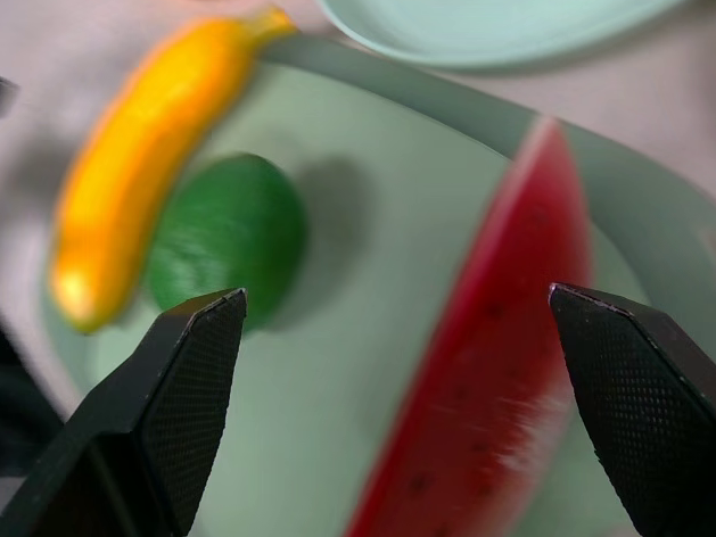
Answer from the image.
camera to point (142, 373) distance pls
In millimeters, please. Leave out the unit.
63
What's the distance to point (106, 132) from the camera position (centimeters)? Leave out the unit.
20.9
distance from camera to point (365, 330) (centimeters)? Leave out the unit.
17.0
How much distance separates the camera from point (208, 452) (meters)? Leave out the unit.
0.077
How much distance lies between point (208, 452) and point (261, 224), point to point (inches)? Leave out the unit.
3.7
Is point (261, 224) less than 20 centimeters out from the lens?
yes
